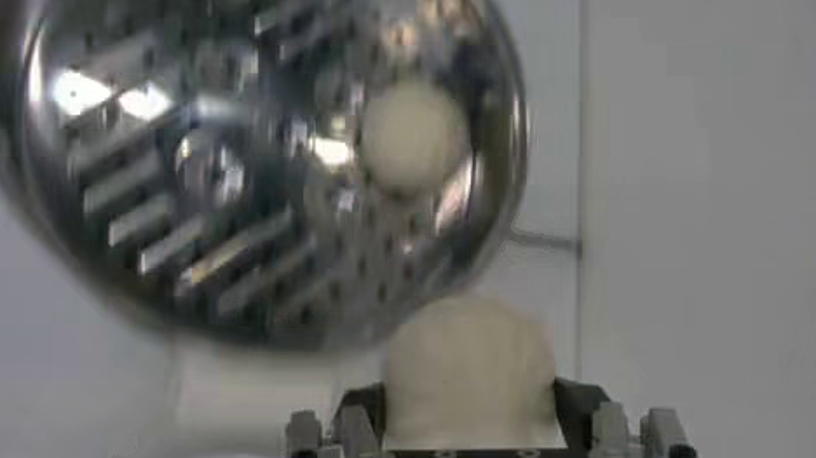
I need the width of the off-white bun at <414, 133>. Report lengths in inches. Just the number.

2.9

